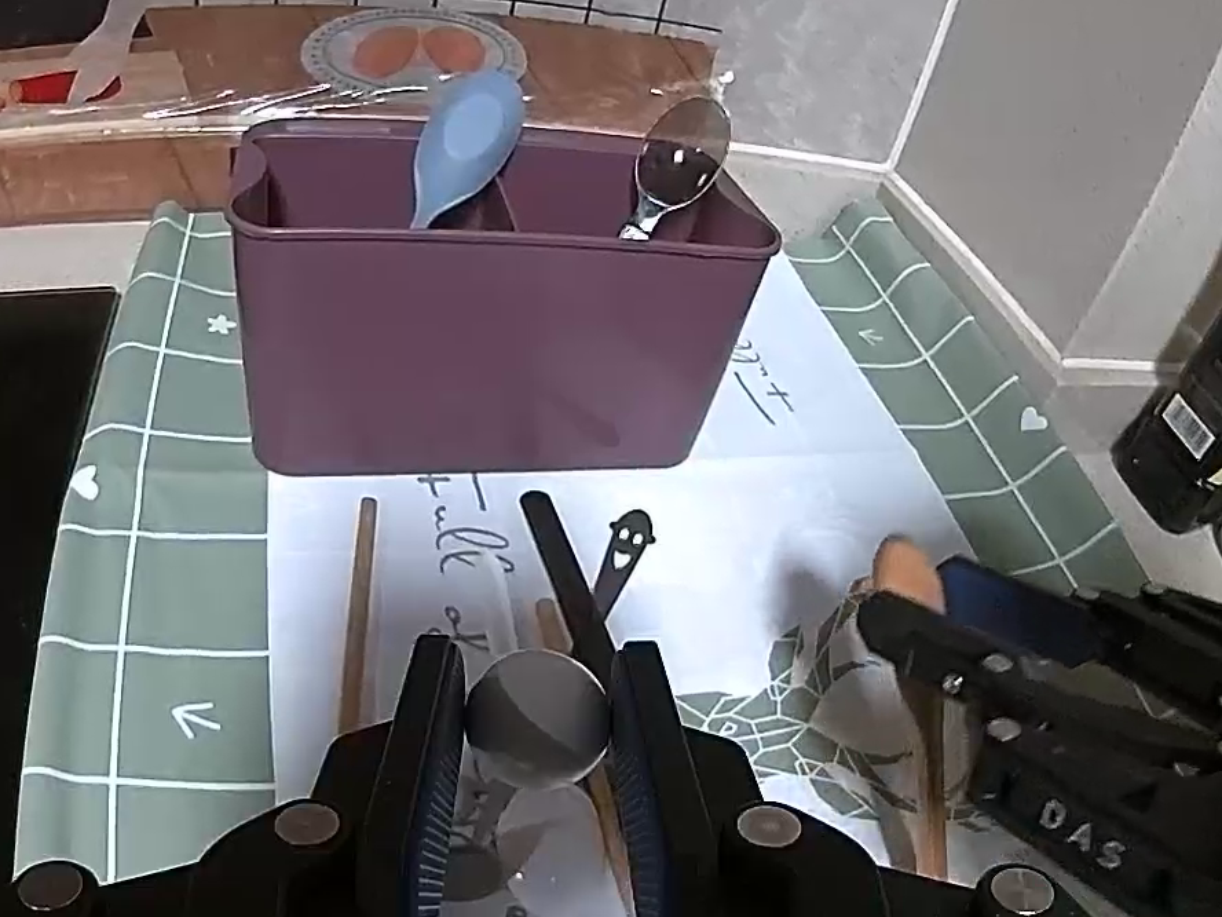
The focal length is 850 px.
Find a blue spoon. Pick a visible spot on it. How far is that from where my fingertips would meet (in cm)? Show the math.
Where the fingertips would meet: pixel (530, 662), depth ≈ 13.1 cm
Blue spoon: pixel (471, 134), depth ≈ 30.2 cm
Forward = object depth − fingertip depth = 30.2 − 13.1 = 17.1 cm
Right of the fingertips ≈ -2.3 cm
Down from the fingertips ≈ -15.0 cm
Total distance = √(forward² + right² + down²) = √(17.1² + (-2.3)² + (-15.0)²) = 22.9 cm
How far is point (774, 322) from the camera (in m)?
0.45
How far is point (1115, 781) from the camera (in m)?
0.12
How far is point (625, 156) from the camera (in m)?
0.33
